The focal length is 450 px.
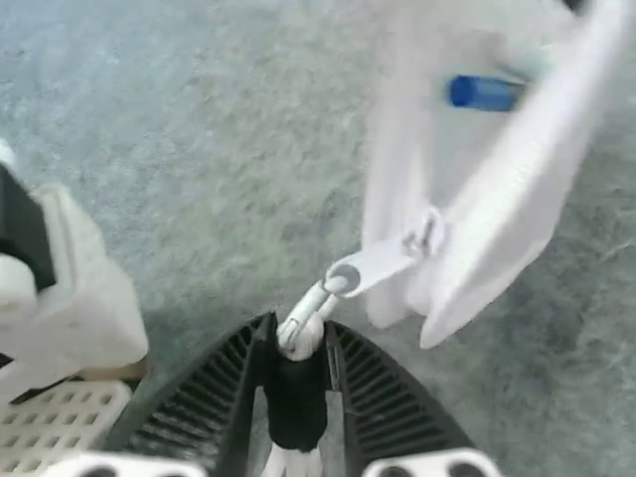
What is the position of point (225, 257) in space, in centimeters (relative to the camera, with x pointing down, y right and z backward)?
(1.0, -5.7, -24.8)

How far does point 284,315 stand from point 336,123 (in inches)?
5.21

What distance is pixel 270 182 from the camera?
27.1 cm

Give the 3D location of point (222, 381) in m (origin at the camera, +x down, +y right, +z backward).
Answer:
(0.031, -0.023, -0.099)

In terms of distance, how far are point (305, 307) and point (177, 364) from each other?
0.130 meters

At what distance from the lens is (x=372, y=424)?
0.086 metres

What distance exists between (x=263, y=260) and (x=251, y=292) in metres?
0.019

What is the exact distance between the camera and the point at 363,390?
0.097m

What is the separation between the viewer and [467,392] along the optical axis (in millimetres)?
219

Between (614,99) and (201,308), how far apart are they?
1.002 feet

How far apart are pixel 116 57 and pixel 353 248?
0.219 m

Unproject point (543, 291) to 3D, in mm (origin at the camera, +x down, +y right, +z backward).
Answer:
(29, 117, -244)

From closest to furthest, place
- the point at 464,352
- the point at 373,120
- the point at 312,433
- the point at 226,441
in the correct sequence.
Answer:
the point at 226,441, the point at 312,433, the point at 464,352, the point at 373,120

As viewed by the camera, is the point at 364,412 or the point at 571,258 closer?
the point at 364,412

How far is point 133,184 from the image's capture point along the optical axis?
268 millimetres

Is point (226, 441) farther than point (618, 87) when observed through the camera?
No

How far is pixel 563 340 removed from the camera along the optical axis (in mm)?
232

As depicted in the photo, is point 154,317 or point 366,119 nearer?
point 154,317

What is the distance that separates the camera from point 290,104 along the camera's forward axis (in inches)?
11.77

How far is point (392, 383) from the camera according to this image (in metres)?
0.099

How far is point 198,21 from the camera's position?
13.10 inches

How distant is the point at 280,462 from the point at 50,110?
273 millimetres

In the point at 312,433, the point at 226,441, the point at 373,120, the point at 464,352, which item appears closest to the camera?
the point at 226,441
